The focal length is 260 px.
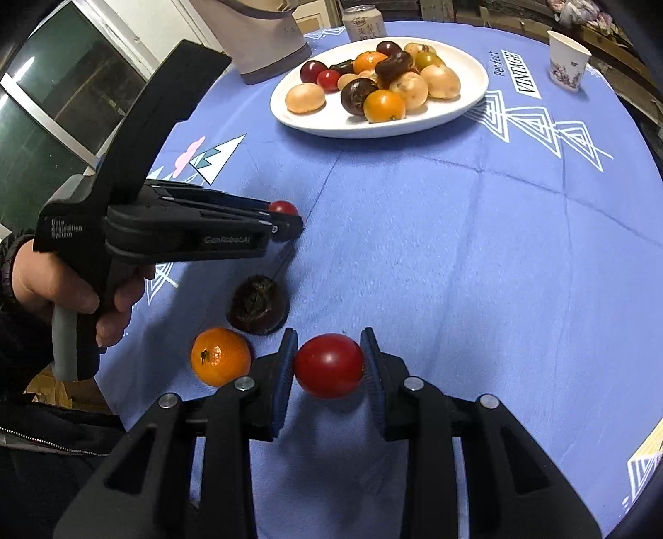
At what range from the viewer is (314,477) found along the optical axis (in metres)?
0.130

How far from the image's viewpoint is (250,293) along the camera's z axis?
0.584ft

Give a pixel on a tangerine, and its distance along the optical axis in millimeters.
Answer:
(221, 356), 156 millimeters

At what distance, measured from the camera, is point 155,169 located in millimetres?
374

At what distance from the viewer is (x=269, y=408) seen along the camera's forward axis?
0.068 metres

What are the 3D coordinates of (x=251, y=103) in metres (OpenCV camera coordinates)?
(-0.125, -0.279, 0.339)

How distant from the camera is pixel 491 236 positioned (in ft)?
0.496

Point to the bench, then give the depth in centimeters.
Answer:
[456, 256], 15.6 centimeters

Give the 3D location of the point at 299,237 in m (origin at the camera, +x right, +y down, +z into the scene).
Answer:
(-0.023, -0.029, 0.204)

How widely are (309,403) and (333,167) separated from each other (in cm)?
19.5

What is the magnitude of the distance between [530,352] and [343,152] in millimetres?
225

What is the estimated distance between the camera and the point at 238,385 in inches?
2.94

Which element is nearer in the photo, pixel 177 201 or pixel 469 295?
pixel 177 201

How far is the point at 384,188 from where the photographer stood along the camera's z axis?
19.3 cm

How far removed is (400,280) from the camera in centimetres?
16.4

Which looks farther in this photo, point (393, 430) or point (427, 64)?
point (427, 64)

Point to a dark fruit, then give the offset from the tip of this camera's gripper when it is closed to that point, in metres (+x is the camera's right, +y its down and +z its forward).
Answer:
(258, 304), offset (-0.049, -0.015, 0.043)

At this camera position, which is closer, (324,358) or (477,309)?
(324,358)

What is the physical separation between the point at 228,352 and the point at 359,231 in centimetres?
12.9

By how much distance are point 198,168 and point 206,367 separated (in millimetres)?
286
